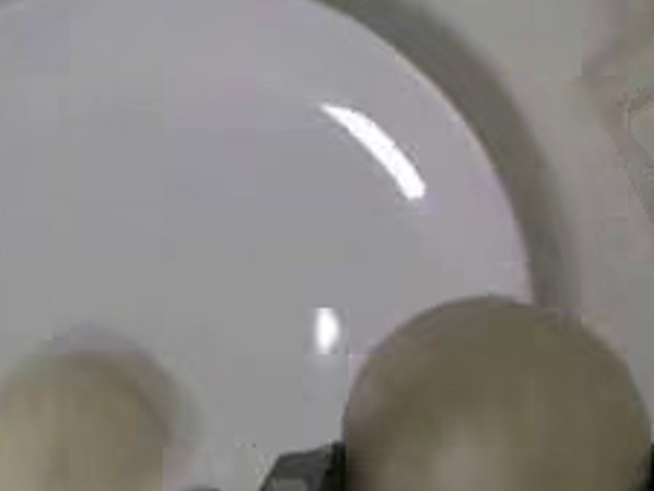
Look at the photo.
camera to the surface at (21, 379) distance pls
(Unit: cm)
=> 46.6 cm
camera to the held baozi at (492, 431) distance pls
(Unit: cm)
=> 21.9 cm
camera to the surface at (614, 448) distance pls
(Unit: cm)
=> 22.1 cm
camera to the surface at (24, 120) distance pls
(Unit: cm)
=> 44.0 cm
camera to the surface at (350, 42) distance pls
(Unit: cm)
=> 41.0 cm
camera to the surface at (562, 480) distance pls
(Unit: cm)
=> 21.6 cm
